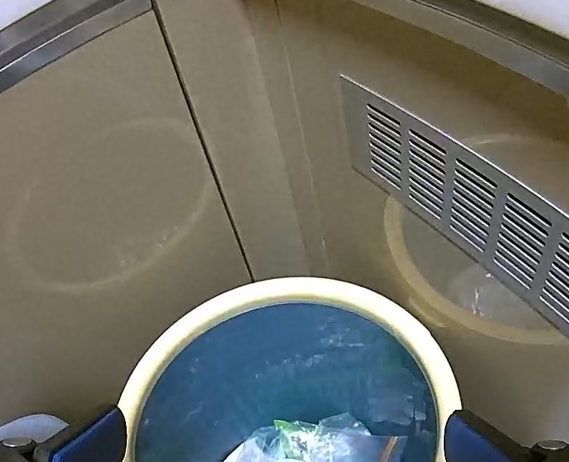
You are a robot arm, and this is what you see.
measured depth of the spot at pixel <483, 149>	0.255 metres
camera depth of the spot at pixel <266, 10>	0.359 metres
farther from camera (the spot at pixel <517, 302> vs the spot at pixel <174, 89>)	The spot at pixel <174, 89>
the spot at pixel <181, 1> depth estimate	0.346 metres
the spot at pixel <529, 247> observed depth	0.259 metres
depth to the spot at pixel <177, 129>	0.385 metres
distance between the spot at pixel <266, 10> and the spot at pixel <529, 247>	0.238 metres
